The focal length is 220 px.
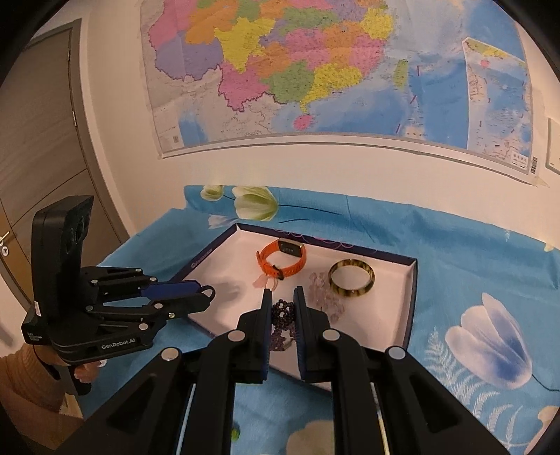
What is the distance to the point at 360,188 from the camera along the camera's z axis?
13.64 inches

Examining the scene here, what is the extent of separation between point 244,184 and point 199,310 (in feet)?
1.170

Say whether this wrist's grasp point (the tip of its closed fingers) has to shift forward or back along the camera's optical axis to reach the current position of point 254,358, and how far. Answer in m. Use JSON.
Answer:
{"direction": "back", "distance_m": 0.061}

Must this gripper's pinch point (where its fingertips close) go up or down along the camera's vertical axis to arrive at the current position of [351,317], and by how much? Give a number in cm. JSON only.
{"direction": "down", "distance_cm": 4.8}

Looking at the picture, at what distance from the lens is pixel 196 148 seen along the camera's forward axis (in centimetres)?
48.8

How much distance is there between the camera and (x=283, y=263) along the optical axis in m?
0.310

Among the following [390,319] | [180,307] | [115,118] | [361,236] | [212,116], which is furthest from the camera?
[115,118]

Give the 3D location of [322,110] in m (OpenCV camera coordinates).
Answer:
(0.067, -0.215, 0.298)

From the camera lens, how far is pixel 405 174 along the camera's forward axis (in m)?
0.290

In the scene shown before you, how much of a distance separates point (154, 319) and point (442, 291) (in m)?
0.316

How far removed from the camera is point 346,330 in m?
0.209

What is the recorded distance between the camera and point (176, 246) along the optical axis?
39.3 cm

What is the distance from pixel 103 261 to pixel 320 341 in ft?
1.778

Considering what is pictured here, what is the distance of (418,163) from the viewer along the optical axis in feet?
0.877

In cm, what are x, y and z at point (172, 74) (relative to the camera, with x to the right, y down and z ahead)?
(-27.8, -43.2, 37.2)

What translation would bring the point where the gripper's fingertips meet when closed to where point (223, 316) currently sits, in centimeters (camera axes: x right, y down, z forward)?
(-7.2, 5.6, 12.1)

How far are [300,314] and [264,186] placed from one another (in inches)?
15.22

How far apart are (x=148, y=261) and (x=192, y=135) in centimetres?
33.0

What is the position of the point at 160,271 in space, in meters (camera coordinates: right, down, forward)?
(-0.214, 0.052, 0.336)

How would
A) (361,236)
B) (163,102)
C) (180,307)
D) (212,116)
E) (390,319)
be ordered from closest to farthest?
(180,307) → (390,319) → (361,236) → (212,116) → (163,102)

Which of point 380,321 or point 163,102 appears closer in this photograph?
point 380,321

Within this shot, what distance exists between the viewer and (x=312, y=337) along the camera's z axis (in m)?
0.076

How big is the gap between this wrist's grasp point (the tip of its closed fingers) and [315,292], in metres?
0.136

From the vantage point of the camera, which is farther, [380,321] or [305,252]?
[305,252]

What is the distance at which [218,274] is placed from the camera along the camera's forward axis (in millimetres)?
313

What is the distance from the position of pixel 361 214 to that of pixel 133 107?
0.817 metres
